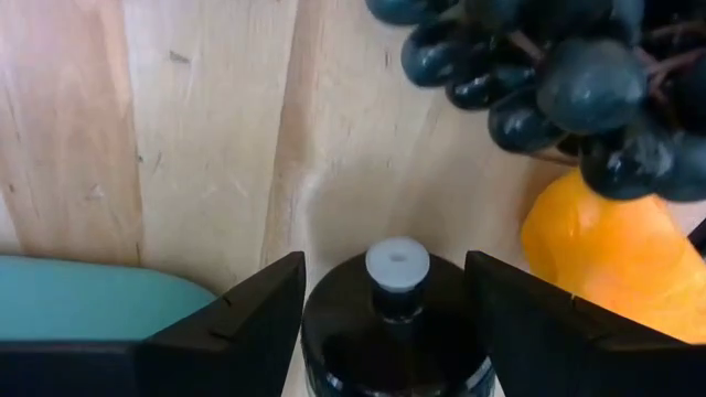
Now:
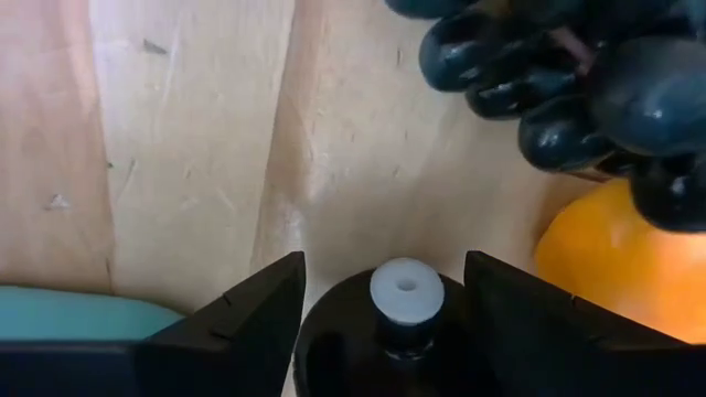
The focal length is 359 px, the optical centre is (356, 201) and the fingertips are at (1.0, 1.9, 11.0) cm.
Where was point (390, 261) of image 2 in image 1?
[385, 239]
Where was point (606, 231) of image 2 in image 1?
[576, 209]
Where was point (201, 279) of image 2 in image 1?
[218, 258]
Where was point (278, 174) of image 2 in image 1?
[284, 164]
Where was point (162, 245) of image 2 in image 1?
[184, 228]
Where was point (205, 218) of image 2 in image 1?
[222, 205]
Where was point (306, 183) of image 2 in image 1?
[309, 170]
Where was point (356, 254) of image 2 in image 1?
[356, 235]
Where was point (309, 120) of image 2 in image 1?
[310, 116]
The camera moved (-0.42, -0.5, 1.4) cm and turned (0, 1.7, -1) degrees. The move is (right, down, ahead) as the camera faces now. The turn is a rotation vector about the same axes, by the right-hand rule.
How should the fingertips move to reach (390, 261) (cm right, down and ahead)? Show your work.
Same point in image 1: (385, 239)
Lens distortion: small
With the camera's turn undone = (385, 239) rotated by (0, -1.7, 1) degrees = (374, 239)
Parallax in y = 239 - 261 = -22 px
Pixels from centre = 239 - 201 = 38 px
Depth = (focal length * move down - pixels from centre * move ahead) / parallax = (359 * (-0.5) - 38 * 1.4) / (-22) = (-179.5 - 53.2) / (-22) = -232.7 / (-22) = 10.6 cm
Right of the camera = (x - centre x) * depth / focal length = (390 - 356) * 10.6 / 359 = 1.0 cm
Down from the camera = (y - centre y) * depth / focal length = (261 - 201) * 10.6 / 359 = 1.8 cm
From the fingertips = (right, down, depth) - fingertips = (1.0, 1.8, 10.6) - (1.0, 1.9, 11.0) = (0.0, -0.1, -0.4) cm
Would closing now pinch that exact spot? yes
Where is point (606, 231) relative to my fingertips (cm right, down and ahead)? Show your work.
Same point in image 1: (576, 209)
Lens distortion: small
With the camera's turn undone = (576, 209) rotated by (0, -1.7, 1) degrees = (561, 213)
Parallax in x = 561 - 606 = -45 px
Pixels from centre = 561 - 356 = 205 px
Depth = (focal length * move right - pixels from centre * move ahead) / parallax = (359 * (-0.42) - 205 * 1.4) / (-45) = (-150.78 - 287) / (-45) = -437.78 / (-45) = 9.7 cm
Right of the camera = (x - centre x) * depth / focal length = (606 - 356) * 9.7 / 359 = 6.8 cm
Down from the camera = (y - centre y) * depth / focal length = (231 - 201) * 9.7 / 359 = 0.8 cm
From the fingertips = (right, down, depth) - fingertips = (6.8, 0.8, 9.7) - (1.0, 1.9, 11.0) = (5.8, -1.1, -1.3) cm
Would closing now pinch that exact spot? no
